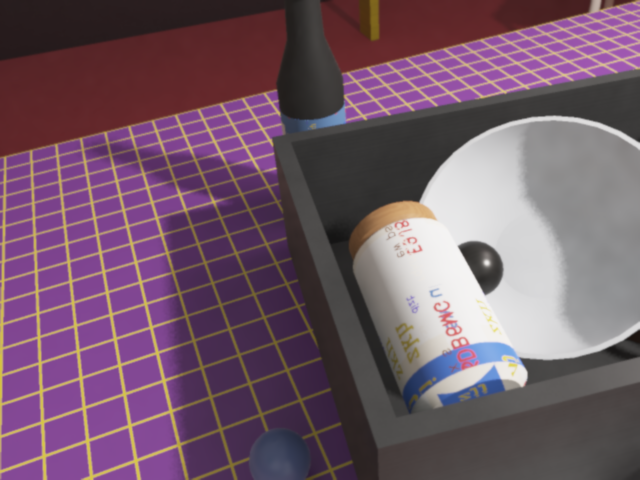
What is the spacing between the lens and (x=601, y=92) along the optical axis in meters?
0.554

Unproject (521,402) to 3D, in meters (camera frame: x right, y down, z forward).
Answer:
(0.099, 0.080, 0.308)

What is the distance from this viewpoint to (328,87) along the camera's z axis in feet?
1.760

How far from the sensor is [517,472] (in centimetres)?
34.2

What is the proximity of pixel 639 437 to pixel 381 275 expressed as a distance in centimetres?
16.9

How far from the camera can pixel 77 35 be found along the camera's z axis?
106.17 inches

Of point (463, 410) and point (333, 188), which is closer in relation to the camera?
point (463, 410)

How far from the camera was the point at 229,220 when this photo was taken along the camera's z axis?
63.8cm

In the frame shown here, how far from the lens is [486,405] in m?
0.309

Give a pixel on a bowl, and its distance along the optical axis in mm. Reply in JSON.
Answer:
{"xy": [551, 229], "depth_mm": 453}

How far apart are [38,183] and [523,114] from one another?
1.742ft

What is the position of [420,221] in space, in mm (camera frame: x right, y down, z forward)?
(61, -11, 378)

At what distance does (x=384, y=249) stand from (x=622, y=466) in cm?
18.8

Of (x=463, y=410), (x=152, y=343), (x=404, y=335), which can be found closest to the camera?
(x=463, y=410)

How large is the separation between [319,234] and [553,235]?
0.171 meters

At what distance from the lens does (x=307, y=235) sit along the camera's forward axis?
0.420 m

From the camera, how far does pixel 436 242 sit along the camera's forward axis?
14.49 inches

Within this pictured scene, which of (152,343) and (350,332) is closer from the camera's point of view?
(350,332)

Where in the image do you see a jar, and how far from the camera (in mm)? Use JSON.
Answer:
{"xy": [430, 310], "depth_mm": 335}
